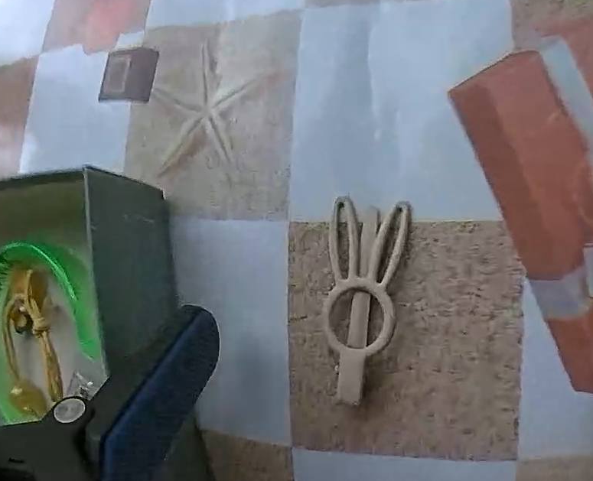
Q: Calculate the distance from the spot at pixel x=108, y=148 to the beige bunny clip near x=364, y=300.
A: 103mm
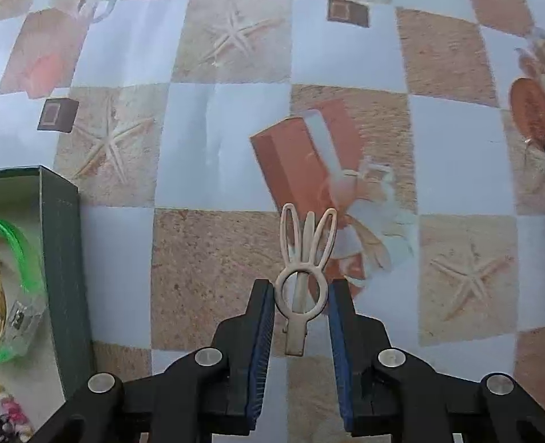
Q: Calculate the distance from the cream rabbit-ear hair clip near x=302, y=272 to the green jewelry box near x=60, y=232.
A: 107mm
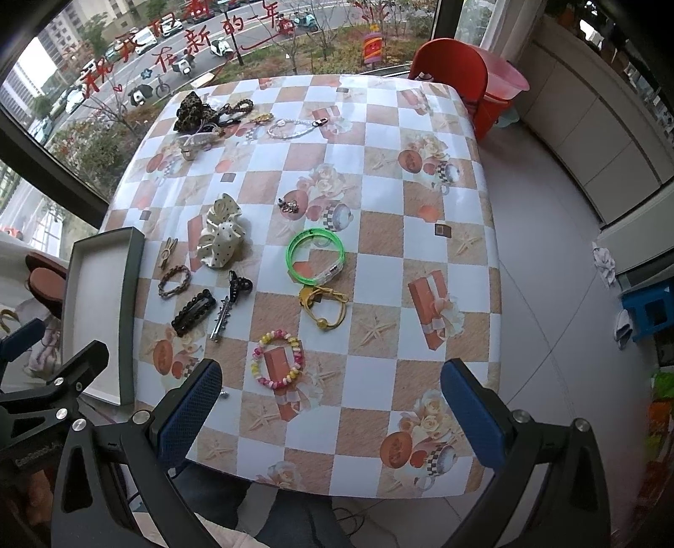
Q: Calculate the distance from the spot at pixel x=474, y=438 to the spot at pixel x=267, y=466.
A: 304mm
